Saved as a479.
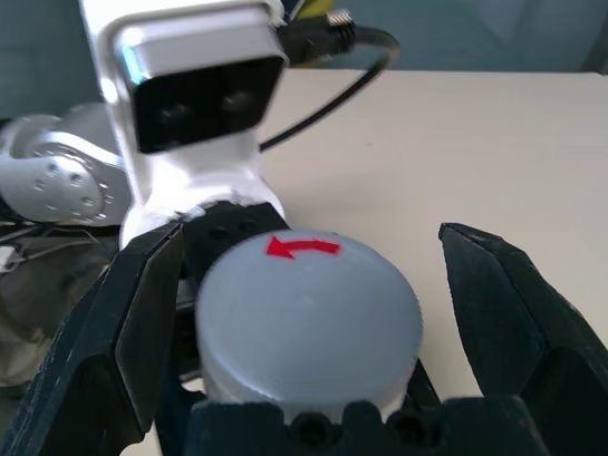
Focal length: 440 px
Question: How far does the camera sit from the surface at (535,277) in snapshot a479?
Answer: about 9.4 cm

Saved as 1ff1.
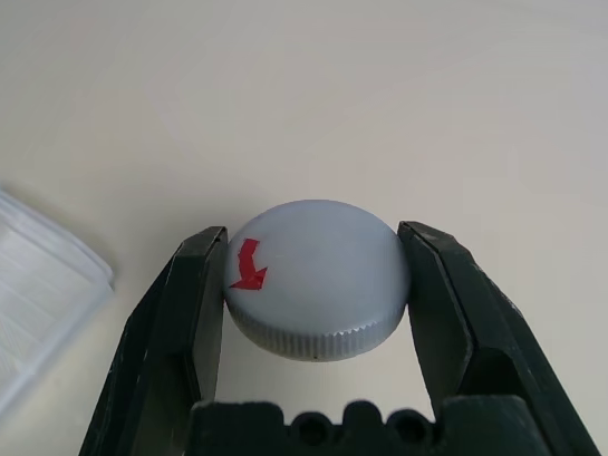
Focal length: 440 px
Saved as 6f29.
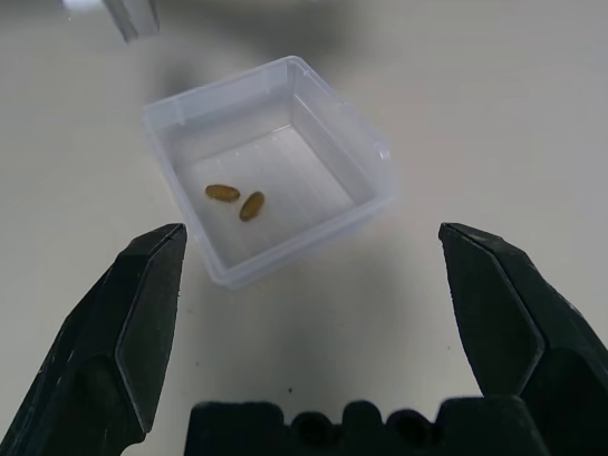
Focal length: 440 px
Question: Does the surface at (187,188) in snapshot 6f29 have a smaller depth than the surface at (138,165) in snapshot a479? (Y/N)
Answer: N

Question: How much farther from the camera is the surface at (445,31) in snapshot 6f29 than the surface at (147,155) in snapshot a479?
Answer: 18.9 cm

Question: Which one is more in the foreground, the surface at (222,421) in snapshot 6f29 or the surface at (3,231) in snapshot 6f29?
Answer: the surface at (222,421) in snapshot 6f29

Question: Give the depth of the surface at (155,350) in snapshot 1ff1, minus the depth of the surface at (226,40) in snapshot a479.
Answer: -5.2 cm

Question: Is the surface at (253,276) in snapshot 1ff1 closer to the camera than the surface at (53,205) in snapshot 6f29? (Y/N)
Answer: Y

